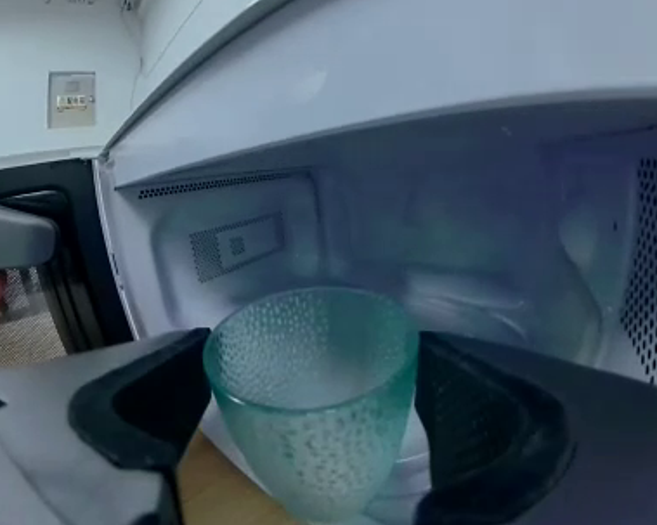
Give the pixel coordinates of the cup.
(311, 432)
